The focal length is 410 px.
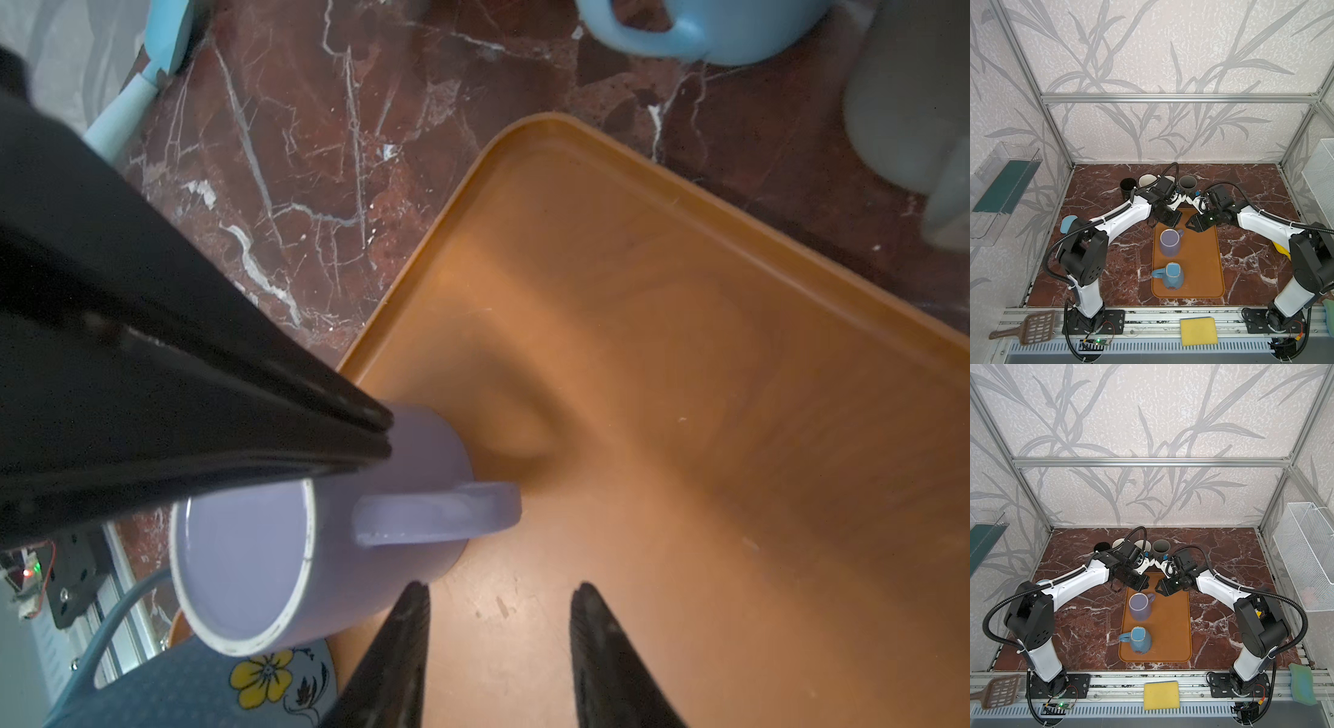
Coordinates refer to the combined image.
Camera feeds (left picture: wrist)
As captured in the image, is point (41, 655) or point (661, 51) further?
point (41, 655)

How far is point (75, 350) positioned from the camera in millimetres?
54

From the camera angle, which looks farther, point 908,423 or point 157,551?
point 157,551

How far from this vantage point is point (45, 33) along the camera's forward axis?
42.1cm

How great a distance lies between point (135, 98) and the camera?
38.5 cm

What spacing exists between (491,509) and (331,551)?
1.98 inches

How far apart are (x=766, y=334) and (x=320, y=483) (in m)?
0.163

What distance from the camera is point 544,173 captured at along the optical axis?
20.1cm

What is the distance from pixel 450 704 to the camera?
186 millimetres

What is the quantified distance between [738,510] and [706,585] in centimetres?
2.8

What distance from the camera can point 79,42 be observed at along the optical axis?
43.8 centimetres

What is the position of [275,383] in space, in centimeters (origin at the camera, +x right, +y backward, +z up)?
(-4.1, -8.2, -0.4)

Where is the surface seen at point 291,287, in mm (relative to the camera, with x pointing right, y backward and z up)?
(-129, -277, 47)

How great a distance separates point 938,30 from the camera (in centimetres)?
10.3

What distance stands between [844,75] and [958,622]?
7.08 inches

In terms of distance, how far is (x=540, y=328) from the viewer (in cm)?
19.1

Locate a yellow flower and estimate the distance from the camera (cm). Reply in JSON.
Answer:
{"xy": [267, 676], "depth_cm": 19.0}

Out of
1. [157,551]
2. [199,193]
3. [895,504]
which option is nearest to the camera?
[895,504]
